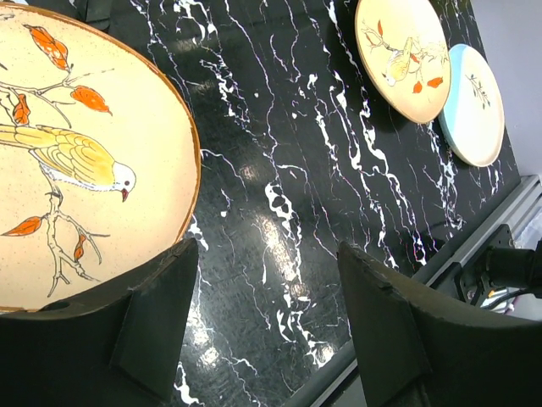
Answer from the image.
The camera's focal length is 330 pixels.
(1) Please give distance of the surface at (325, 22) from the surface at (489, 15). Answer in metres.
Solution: 0.482 metres.
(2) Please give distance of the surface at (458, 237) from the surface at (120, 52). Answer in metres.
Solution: 0.525 metres.
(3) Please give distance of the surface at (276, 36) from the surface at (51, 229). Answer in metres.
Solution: 0.285 metres.
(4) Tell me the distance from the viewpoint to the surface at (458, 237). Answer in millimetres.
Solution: 525 millimetres.
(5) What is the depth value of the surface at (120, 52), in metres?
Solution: 0.242 metres.
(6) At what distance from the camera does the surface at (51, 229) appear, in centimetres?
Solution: 22.2 centimetres.
